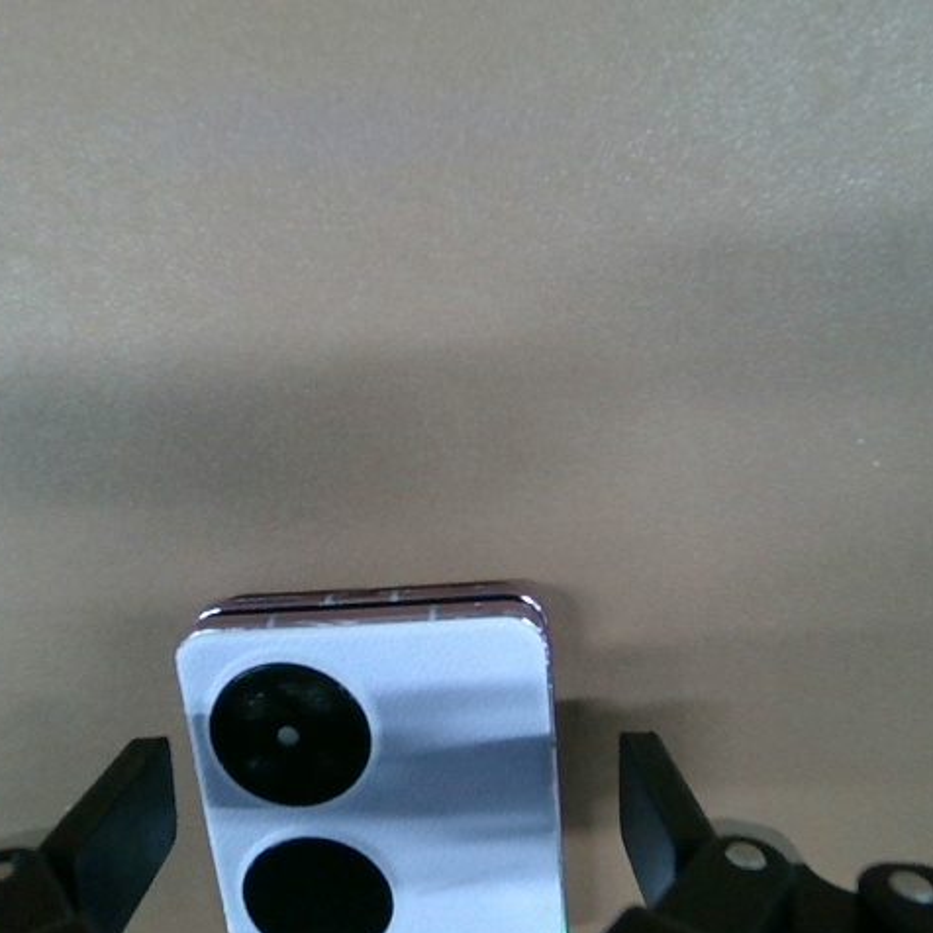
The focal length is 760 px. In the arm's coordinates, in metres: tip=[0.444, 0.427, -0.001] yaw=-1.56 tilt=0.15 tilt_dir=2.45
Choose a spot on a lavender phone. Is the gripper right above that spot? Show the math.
Lavender phone: pixel (404, 755)
Spot straight below the gripper: (397, 749)
Offset right in the image ~ 0.004 m
Offset up in the image ~ 0.011 m
Image right, in the arm's axes = (cos(yaw), sin(yaw)) = (cos(-1.56), sin(-1.56)) = (0.011, -1.000)
Image up, in the arm's axes = (-sin(yaw), cos(yaw)) = (1.000, 0.011)
Move = offset right * image right + offset up * image up = 0.004 * (0.011, -1.000) + 0.011 * (1.000, 0.011) = (0.011, -0.004) m
Target = tip + move = (0.444, 0.427) + (0.011, -0.004) = (0.455, 0.423) m
Length of the move = sqrt(0.011**2 + (-0.004)**2) = 0.012 m
Lined up (within 0.02 m)? 0.012 < 0.02, so yes
